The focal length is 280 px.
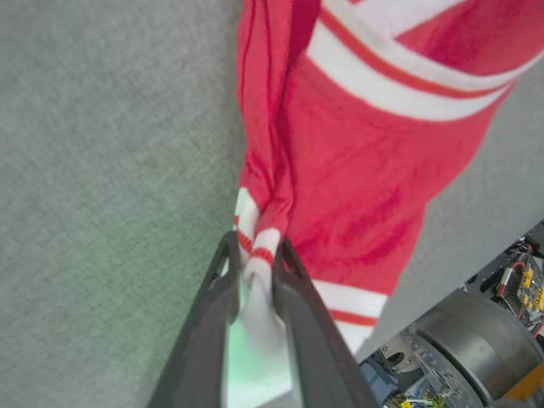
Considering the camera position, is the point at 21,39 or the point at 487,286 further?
the point at 487,286

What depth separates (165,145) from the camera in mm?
95

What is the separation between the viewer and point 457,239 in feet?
0.541

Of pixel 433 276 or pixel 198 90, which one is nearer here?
pixel 198 90

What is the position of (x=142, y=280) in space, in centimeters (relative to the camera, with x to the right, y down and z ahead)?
(-5.1, 3.0, 10.7)

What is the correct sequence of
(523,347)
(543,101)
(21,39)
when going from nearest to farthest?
(21,39) → (543,101) → (523,347)

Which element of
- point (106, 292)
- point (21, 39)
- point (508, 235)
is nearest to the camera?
point (21, 39)

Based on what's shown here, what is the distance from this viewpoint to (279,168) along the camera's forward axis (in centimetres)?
9.6

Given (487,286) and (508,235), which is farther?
(487,286)

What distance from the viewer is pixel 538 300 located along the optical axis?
0.554m

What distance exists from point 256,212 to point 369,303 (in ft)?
0.217

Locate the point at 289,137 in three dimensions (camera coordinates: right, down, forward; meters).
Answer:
(0.006, -0.023, 0.097)

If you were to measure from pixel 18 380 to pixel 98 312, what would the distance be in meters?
0.047

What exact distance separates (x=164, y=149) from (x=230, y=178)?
26 millimetres

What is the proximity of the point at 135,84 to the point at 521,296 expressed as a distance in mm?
716

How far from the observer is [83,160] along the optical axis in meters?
0.089

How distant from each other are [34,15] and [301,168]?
9.7 cm

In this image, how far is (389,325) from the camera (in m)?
0.174

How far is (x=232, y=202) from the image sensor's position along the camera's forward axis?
10.7 centimetres

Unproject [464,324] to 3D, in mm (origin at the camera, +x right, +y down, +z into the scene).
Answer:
(258, 162, 379)

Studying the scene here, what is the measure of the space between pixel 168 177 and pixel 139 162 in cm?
1.1

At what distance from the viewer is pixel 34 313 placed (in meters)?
0.099

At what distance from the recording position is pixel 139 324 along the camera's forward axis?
0.370ft
